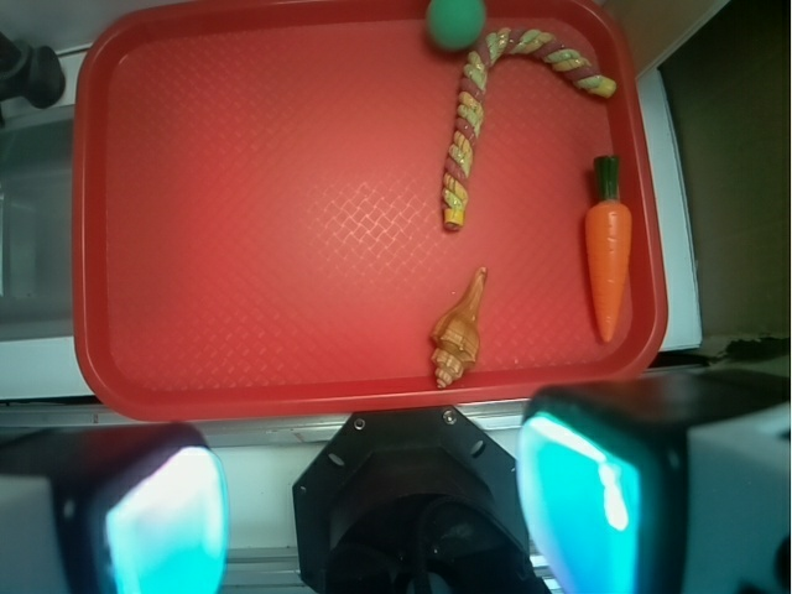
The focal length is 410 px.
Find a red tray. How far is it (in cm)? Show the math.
Position in the image: (249, 223)
Endpoints: (71, 217), (650, 185)
Size in the image = √((650 − 71)² + (217 − 185)²) = 580 px
Physical size ≈ 42.0 cm
Depth = focal length × physical size / size in the image = 410 × 42.0 / 580 = 29.7 cm
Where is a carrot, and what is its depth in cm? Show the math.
Position in the image: (606, 254)
Endpoints: (608, 156), (608, 342)
Size in the image = 342 − 156 = 186 px
Physical size ≈ 13.3 cm
Depth = focal length × physical size / size in the image = 410 × 13.3 / 186 = 29.3 cm
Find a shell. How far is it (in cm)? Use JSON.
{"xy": [458, 332], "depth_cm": 26.4}
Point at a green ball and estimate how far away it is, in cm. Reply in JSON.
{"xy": [454, 20], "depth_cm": 27.3}
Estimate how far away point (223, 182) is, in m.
0.299
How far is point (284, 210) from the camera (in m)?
0.297
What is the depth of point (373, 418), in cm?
26.9
